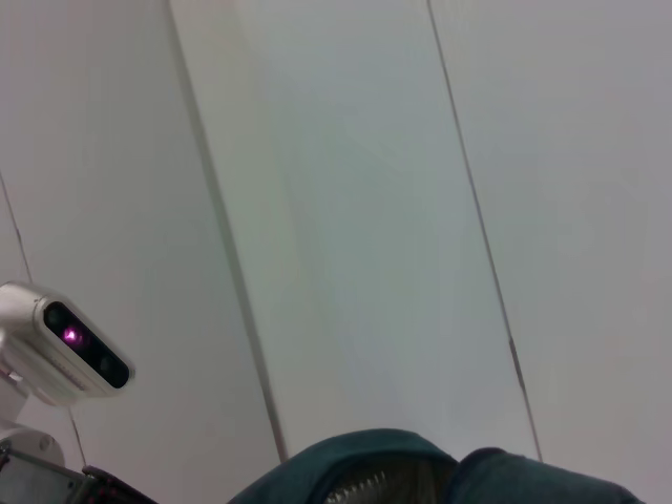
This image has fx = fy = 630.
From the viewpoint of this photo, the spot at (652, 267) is 16.8 inches away.
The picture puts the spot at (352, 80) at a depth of 26.9 inches.
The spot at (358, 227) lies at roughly 30.0 inches from the camera.
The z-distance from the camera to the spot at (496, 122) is 20.3 inches.
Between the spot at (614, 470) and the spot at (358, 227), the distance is 14.9 inches.
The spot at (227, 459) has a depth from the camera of 52.1 inches.
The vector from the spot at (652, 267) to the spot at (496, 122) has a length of 6.5 inches.
